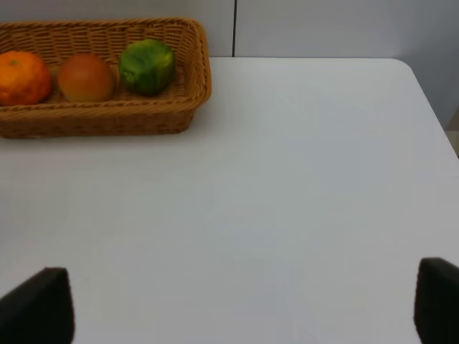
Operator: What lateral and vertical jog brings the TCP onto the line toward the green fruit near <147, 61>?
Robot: Left by 9.9 cm / up by 0.2 cm
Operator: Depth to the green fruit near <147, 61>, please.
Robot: About 51.5 cm
